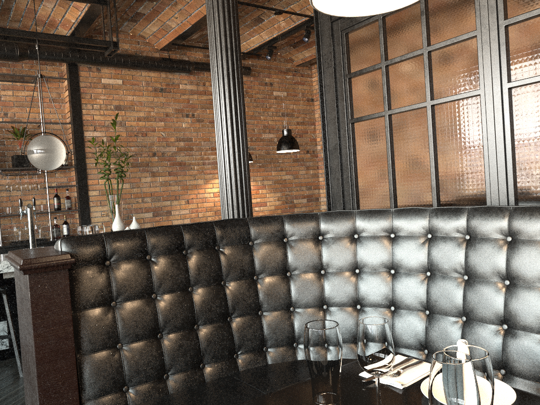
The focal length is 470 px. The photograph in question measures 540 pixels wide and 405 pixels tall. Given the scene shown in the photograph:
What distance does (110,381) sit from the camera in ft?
6.19

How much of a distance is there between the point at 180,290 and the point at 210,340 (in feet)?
0.89

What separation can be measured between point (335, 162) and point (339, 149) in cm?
12

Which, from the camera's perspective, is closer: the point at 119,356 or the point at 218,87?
the point at 119,356

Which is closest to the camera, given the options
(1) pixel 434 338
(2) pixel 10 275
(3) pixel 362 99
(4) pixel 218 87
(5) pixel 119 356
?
(5) pixel 119 356

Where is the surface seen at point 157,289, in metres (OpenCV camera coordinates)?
(-0.50, 0.39, 2.09)

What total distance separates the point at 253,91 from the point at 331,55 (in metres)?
4.60

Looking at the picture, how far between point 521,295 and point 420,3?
173 cm

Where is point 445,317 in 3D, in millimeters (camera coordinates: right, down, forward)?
(769, 503, 2050)

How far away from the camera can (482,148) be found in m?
2.42

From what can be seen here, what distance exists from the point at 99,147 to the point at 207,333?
4.83 metres

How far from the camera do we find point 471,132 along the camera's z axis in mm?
2469

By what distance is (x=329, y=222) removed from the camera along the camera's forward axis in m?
2.39

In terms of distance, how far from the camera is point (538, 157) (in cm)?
220

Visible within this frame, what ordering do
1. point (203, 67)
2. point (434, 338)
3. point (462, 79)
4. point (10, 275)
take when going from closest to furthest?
point (434, 338)
point (462, 79)
point (10, 275)
point (203, 67)

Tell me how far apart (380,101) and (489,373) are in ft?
7.36

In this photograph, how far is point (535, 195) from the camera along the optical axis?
87.5 inches

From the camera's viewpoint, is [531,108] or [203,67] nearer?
[531,108]

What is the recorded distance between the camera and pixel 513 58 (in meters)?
2.26

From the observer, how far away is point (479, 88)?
7.85 feet

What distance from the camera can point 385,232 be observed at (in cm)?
230

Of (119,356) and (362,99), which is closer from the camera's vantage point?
(119,356)

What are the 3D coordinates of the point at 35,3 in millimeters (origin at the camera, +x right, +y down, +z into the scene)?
(-2706, -2298, 5398)
